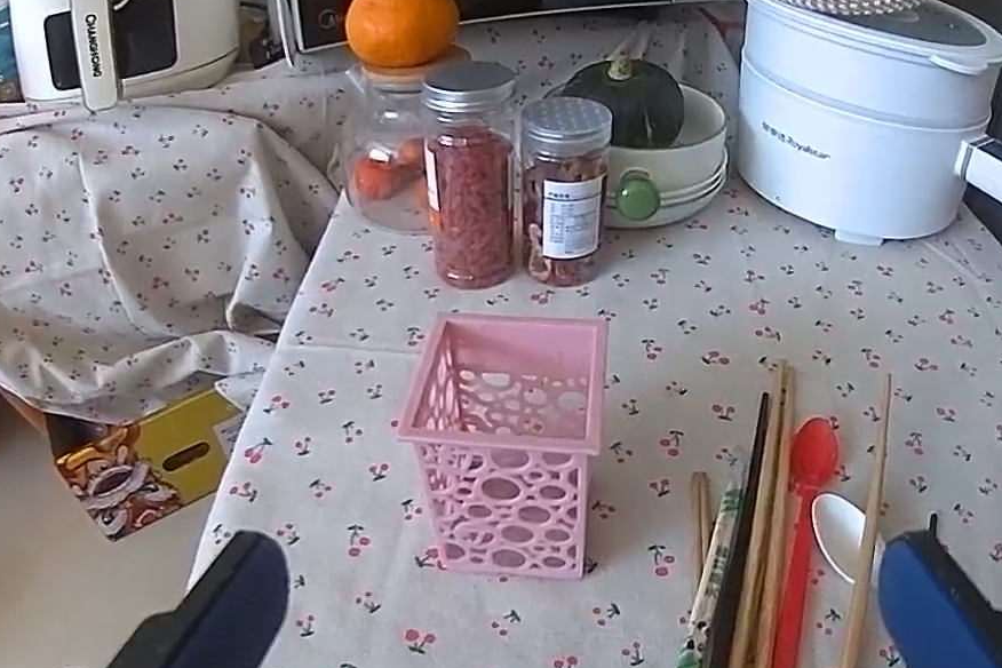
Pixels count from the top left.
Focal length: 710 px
How wide does the pink basket at (506, 403) measure? Answer in centimeters. A rough figure will do. Write numbers in words.
=> seven centimetres
which is deeper the squash at (397, 21) or the red spoon at (817, 444)
=> the squash
wondering how long the pink basket at (506, 403) is
Answer in centimeters. A rough figure will do. Write numbers in words.
=> twelve centimetres
Depth estimate for the pink basket at (506, 403), please. Answer in centimeters. A rough figure will do. Write numbers in words.
=> thirty-four centimetres
Tell me the distance from the viewpoint to the long wooden chopstick at (874, 501). Answer in centimeters. A rough figure will do. Write numbers in words.
=> thirty-five centimetres
